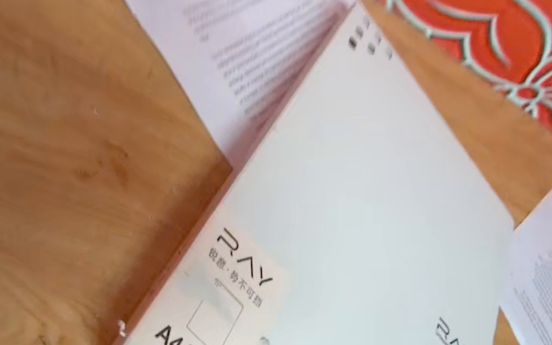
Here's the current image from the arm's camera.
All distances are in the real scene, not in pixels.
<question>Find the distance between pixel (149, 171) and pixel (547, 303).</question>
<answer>0.379m</answer>
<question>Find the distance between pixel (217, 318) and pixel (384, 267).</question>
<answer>0.146m</answer>
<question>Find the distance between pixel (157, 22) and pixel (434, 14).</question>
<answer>0.303m</answer>
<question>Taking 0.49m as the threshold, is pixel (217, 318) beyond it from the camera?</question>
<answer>nope</answer>
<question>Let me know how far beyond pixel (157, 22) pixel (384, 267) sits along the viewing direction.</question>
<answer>0.054m</answer>
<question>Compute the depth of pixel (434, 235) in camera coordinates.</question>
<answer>0.367m</answer>
